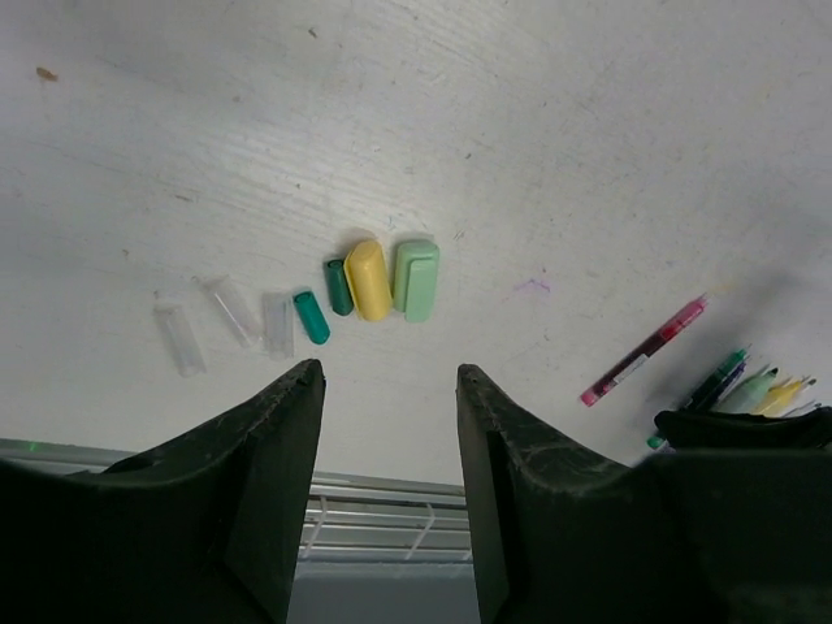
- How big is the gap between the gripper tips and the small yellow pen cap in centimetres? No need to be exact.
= 12
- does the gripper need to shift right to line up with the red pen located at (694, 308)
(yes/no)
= yes
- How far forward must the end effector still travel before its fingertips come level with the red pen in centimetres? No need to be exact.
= 16
